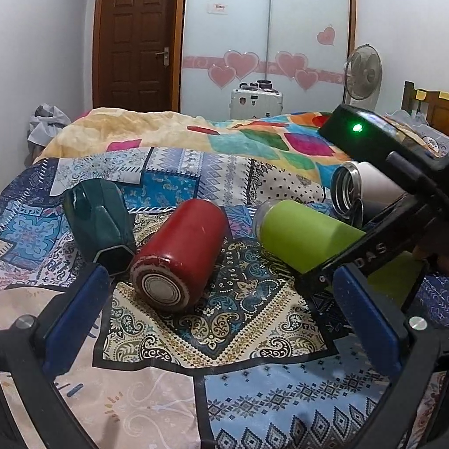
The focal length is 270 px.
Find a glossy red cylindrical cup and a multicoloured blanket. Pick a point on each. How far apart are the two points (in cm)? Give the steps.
Glossy red cylindrical cup: pixel (173, 266), depth: about 18.2 cm
Multicoloured blanket: pixel (258, 381), depth: about 14.1 cm
Offset across the image: about 9.1 cm
Depth offset = 18.2 - 14.1 = 4.1 cm
Total distance = sqrt(offset across the image^2 + depth offset^2) = sqrt(9.1^2 + 4.1^2) = 10.0 cm
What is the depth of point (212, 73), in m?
2.03
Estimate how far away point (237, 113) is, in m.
1.81
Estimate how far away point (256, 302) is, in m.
0.22
